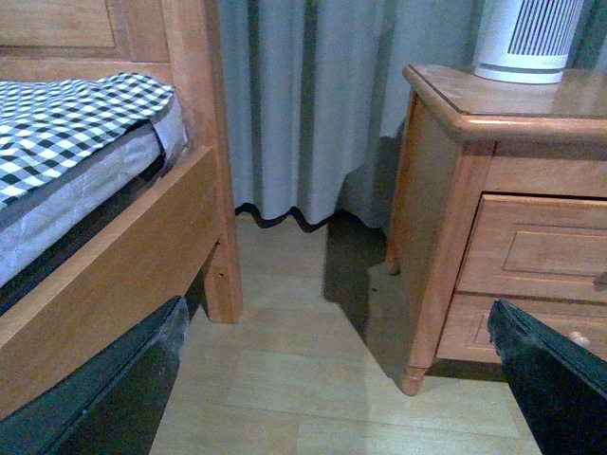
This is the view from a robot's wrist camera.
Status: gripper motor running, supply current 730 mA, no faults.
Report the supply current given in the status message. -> The supply current is 730 mA.
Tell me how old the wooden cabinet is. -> The photo can't show how old the cabinet is, so I can't tell.
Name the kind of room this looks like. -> It looks like a bedroom.
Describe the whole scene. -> A wooden bed frame with a checked cover on its mattress stands on the left, and a wooden cabinet with drawers stands on the right. A white cylindrical object with a slotted side sits on top of the cabinet. A grey-blue curtain hangs behind them, above a pale floor, and dark gripper fingers show at the lower edges.
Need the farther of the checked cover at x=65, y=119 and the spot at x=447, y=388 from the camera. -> the spot at x=447, y=388
